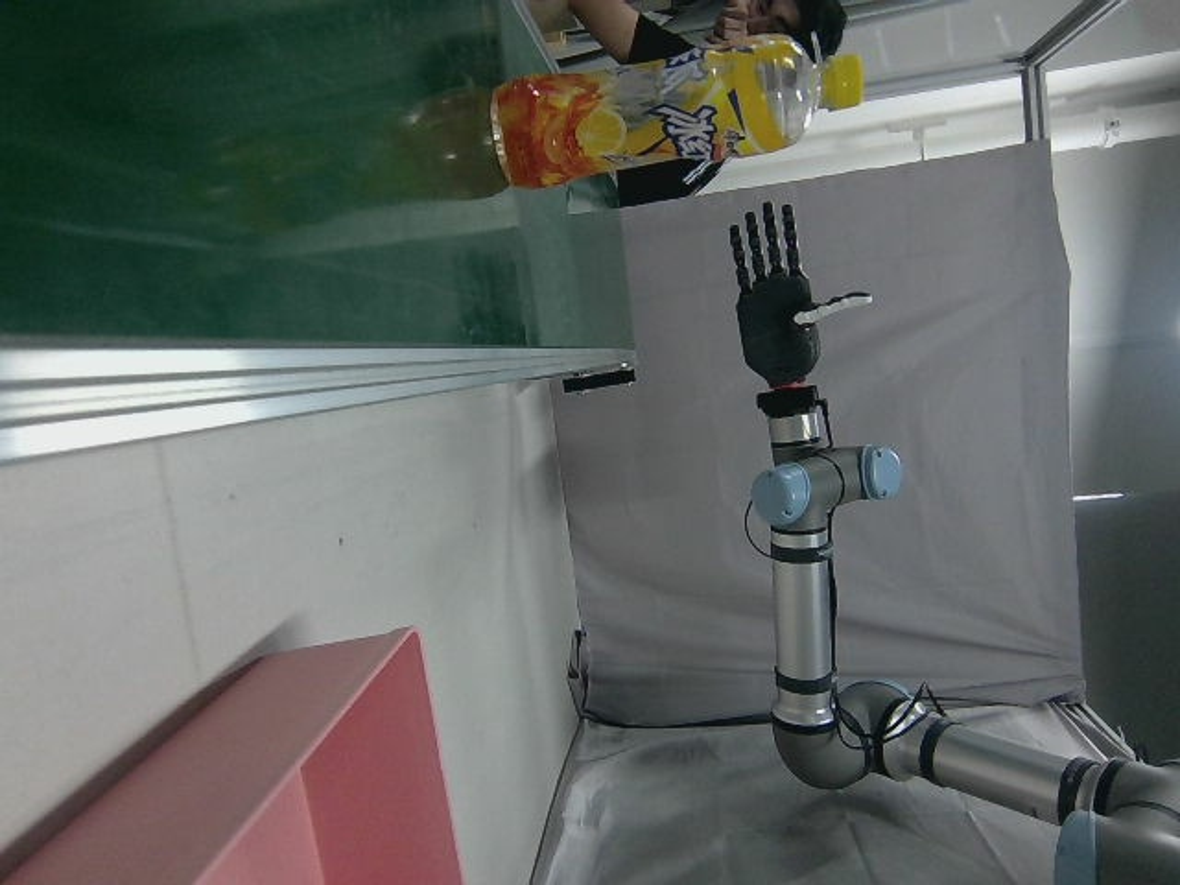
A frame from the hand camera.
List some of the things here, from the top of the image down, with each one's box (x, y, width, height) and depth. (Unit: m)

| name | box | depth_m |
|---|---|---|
| yellow plastic bottle | [490, 35, 373, 153] | 0.517 |
| grey curtain | [557, 146, 527, 579] | 1.573 |
| pink box | [6, 629, 457, 256] | 0.595 |

